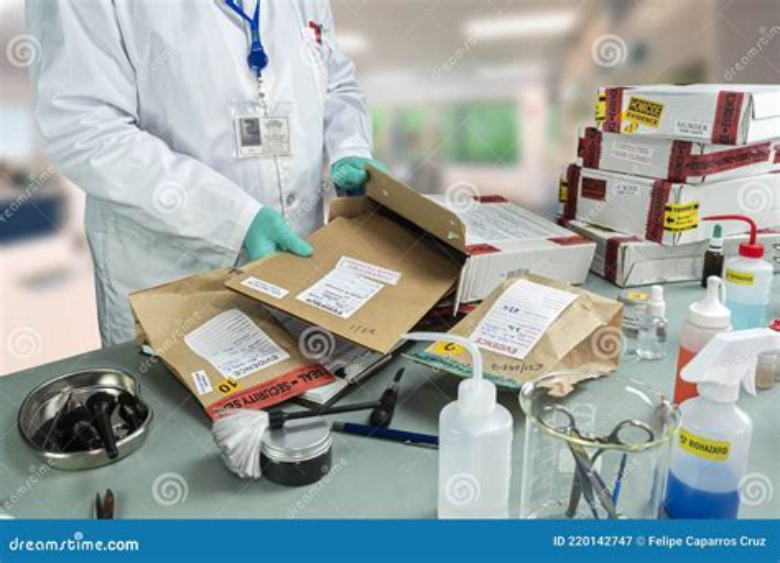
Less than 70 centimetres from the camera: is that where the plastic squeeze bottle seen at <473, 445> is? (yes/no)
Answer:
No.
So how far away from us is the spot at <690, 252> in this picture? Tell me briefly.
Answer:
The camera is 157.7 centimetres from the spot at <690, 252>.
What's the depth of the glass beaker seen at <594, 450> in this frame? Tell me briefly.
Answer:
The depth is 89.6 centimetres.
